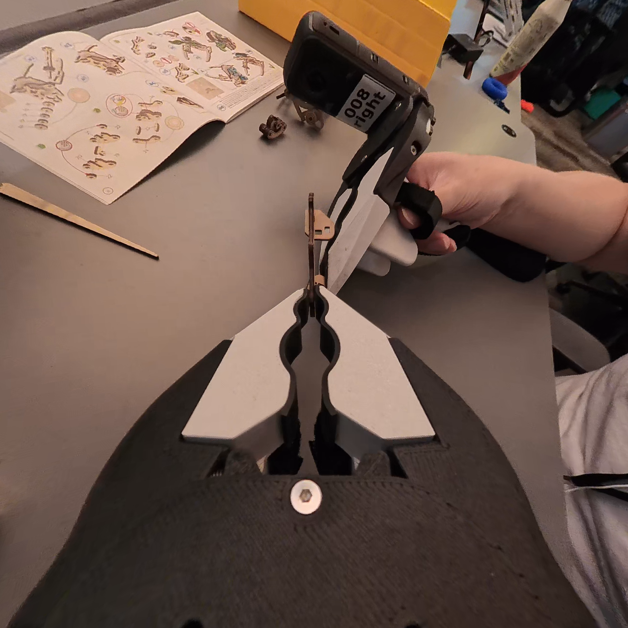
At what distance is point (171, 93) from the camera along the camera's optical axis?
245mm

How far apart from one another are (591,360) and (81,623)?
2.273ft

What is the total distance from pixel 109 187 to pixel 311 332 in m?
0.188

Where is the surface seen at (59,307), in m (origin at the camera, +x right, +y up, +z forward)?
(-0.153, 0.004, 0.158)

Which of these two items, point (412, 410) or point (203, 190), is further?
point (203, 190)

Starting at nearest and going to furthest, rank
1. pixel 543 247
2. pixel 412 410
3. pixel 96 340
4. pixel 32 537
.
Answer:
pixel 412 410, pixel 32 537, pixel 96 340, pixel 543 247

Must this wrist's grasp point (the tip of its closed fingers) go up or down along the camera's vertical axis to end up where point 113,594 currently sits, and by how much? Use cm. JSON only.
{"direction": "down", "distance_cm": 5.7}

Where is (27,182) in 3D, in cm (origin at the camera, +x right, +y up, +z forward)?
(-19.8, 9.1, 18.2)

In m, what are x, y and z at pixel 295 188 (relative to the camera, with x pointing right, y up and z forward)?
(-0.019, 0.125, 0.263)

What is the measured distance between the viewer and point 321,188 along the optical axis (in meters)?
0.274

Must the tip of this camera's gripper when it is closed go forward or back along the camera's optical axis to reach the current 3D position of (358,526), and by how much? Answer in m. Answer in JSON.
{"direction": "back", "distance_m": 0.106}

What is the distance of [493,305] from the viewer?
28.5cm

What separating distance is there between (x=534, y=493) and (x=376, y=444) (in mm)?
240

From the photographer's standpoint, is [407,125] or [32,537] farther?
[407,125]

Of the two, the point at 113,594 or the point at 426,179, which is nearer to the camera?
the point at 113,594

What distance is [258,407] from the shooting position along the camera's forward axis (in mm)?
72

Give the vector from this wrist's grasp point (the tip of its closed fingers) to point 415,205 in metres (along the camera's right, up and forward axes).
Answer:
(0.068, 0.058, 0.023)

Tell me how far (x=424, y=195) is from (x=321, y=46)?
11.6 cm

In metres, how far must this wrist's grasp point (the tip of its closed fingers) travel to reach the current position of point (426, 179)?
0.140

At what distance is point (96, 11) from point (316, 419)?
46.3cm

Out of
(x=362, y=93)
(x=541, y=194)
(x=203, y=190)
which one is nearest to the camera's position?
(x=362, y=93)

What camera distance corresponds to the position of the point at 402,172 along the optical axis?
16.3cm

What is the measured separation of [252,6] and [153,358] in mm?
489

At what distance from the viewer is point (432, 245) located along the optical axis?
0.215 metres

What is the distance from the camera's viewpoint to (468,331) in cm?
25.7

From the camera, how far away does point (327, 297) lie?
0.400ft

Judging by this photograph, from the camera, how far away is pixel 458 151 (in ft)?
1.345
